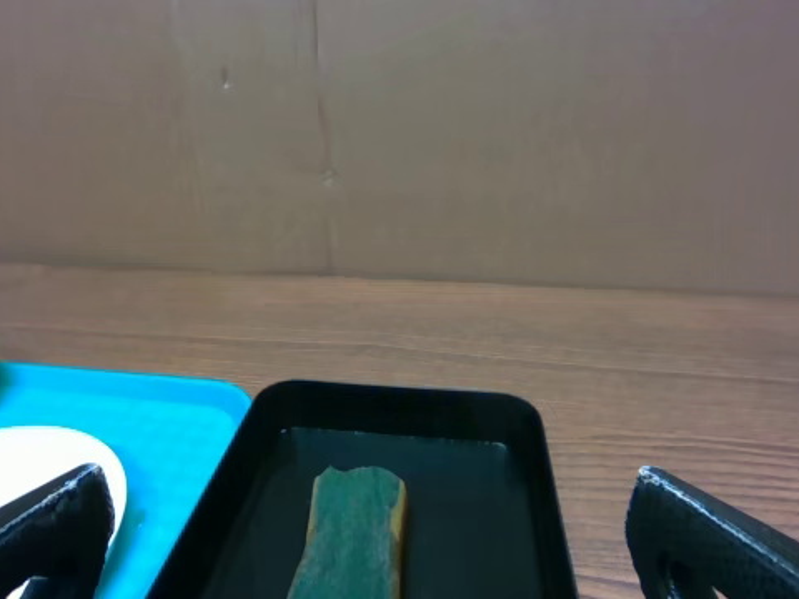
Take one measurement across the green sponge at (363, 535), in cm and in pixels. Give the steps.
True span ~ 5.0 cm
Opposite edges: (306, 531), (401, 538)
Span in the image = sqrt((401 - 306)**2 + (538 - 531)**2) = 95 px
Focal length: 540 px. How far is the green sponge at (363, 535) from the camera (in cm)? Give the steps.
Depth = focal length * true span / span in the image = 540 * 5.0 / 95 = 28.4 cm
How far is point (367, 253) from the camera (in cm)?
63.4
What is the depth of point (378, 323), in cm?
54.2
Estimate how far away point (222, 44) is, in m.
0.555
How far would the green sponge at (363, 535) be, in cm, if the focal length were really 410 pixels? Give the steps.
Depth = focal length * true span / span in the image = 410 * 5.0 / 95 = 21.6 cm
